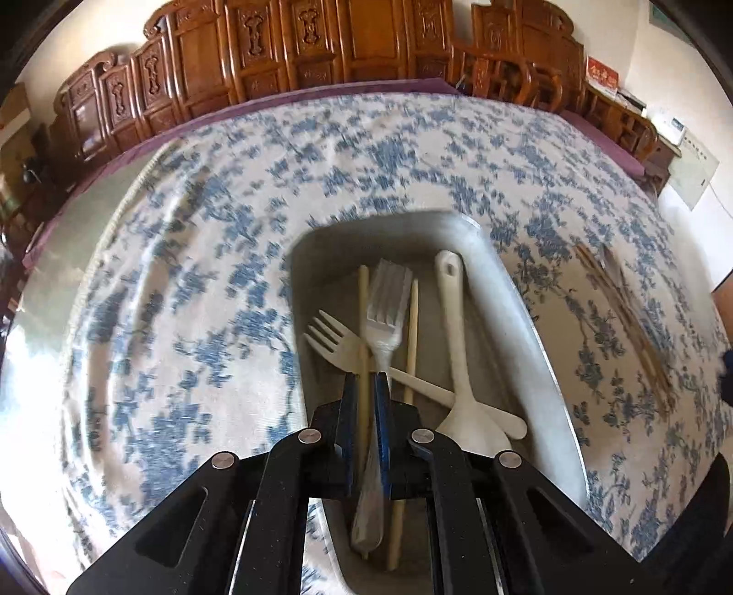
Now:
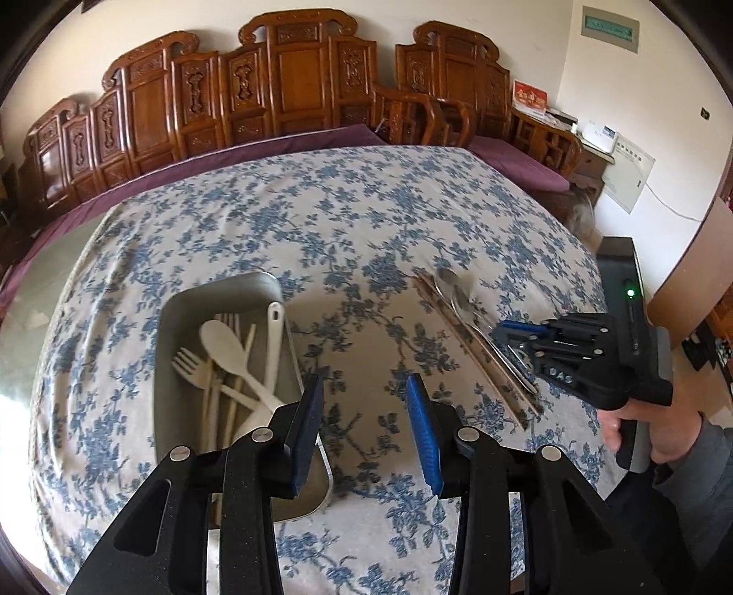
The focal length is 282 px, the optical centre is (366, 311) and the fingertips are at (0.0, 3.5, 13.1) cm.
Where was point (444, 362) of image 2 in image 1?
[615, 346]
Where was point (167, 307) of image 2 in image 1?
[301, 247]
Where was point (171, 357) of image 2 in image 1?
[304, 325]
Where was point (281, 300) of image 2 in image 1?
[458, 249]
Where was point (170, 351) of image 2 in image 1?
[305, 316]
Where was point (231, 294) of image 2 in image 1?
[397, 235]
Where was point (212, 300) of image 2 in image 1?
[359, 243]
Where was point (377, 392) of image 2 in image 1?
[570, 376]
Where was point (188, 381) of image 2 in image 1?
[328, 362]
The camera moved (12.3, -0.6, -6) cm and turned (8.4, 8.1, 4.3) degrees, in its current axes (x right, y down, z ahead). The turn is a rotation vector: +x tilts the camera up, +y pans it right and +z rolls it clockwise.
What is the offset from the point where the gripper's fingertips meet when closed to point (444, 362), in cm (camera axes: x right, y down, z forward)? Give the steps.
Match in image 1: (615, 346)
Lens distortion: too large to triangulate
Depth by eye ~ 26.0 cm
Right of the camera ~ 7.5 cm
Down from the camera ~ 4.9 cm
From the fingertips = (right, down, depth) - fingertips = (7.5, 4.9, 26.0) - (0.0, 3.5, 13.1) = (7.5, 1.4, 12.9) cm
Between the fingers? no
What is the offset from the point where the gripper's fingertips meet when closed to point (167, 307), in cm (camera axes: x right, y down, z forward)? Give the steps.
Match in image 1: (301, 247)
Lens distortion: too large to triangulate
Depth by eye ~ 21.7 cm
Right of the camera ~ -18.6 cm
Down from the camera ~ -0.3 cm
From the fingertips = (right, down, depth) - fingertips = (-18.6, -0.3, 21.7) - (0.0, 3.5, 13.1) = (-18.6, -3.8, 8.6) cm
Between the fingers? no
